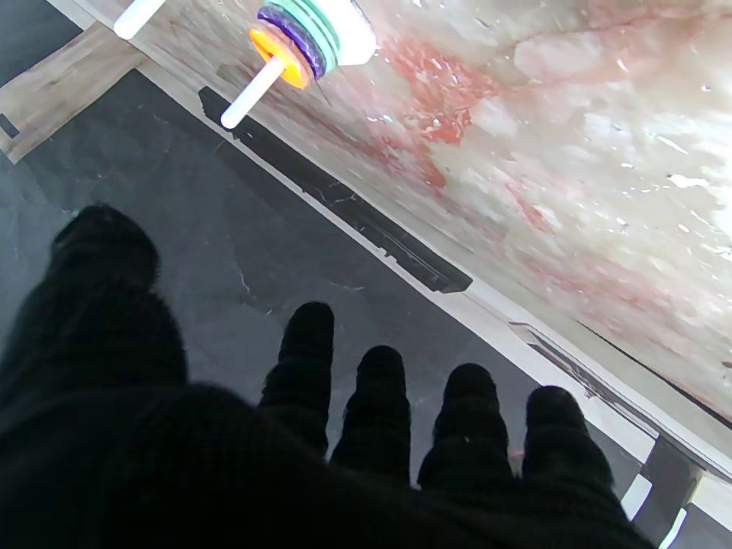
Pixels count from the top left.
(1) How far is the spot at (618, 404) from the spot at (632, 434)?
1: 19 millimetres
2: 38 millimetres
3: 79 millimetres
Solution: 2
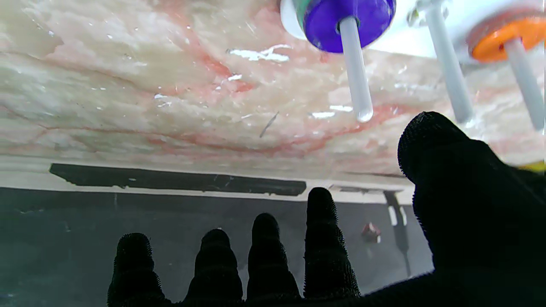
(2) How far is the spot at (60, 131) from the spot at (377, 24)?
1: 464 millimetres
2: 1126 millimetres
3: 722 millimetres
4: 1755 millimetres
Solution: 1
